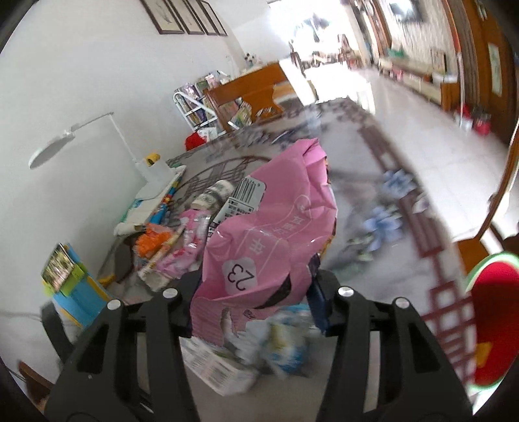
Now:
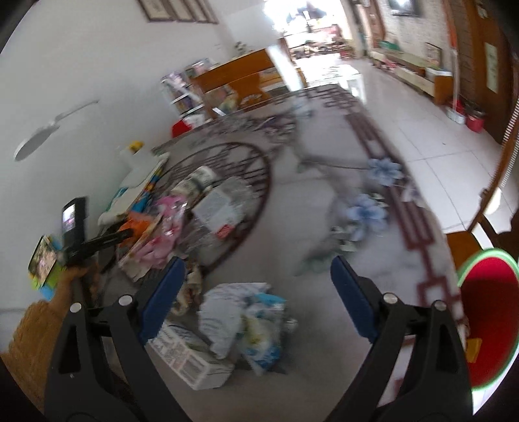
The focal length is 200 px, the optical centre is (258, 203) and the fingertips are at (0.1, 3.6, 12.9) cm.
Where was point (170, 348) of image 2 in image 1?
[195, 355]
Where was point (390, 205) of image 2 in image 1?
[403, 216]
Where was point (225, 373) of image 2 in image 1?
[249, 378]
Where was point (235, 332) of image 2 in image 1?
[261, 339]
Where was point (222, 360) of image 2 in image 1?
[247, 366]
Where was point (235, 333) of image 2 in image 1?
[262, 339]
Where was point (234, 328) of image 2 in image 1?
[261, 334]
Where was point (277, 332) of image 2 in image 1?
[301, 338]
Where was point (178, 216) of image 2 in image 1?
[201, 229]
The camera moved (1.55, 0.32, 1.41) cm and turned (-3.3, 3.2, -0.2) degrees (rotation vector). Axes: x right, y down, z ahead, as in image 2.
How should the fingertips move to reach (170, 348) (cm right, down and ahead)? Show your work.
In image 1: (195, 355)
Lens distortion: too large to triangulate
Depth by eye ≈ 15.6 cm
Right of the camera ≈ -9.4 cm
Down from the camera ≈ 15.5 cm
From the fingertips = (right, down, depth) - fingertips = (-9.4, 15.5, 15.6) - (0.1, 3.6, 12.9) = (-9.5, 11.9, 2.7) cm
Between the fingers? no
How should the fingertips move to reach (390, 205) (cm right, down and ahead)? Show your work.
In image 1: (403, 216)
Lens distortion: too large to triangulate
Depth by eye ≈ 22.6 cm
Right of the camera ≈ 17.7 cm
Down from the camera ≈ 0.3 cm
From the fingertips = (right, down, depth) - fingertips = (17.7, 0.3, 22.6) - (0.1, 3.6, 12.9) = (17.6, -3.3, 9.7) cm
Between the fingers? no
